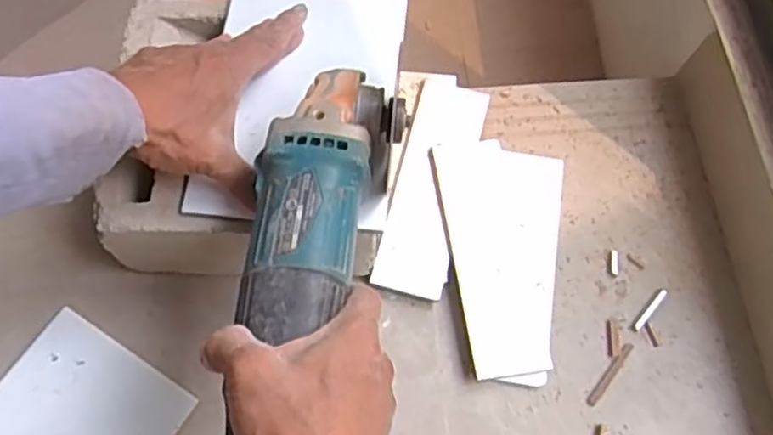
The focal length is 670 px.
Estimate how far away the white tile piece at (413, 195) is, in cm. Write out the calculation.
Edge pixels: (458, 87), (405, 294)
True span ≈ 18.2 cm
Apparent span = √((458 - 405)² + (294 - 87)²) = 214 px
Depth = focal length × true span / apparent span = 670 × 18.2 / 214 = 57.0 cm
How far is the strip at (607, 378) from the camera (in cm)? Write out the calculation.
Edge pixels: (630, 343), (589, 405)
True span ≈ 5.8 cm
Apparent span = √((630 - 589)² + (405 - 343)²) = 74 px
Depth = focal length × true span / apparent span = 670 × 5.8 / 74 = 52.5 cm
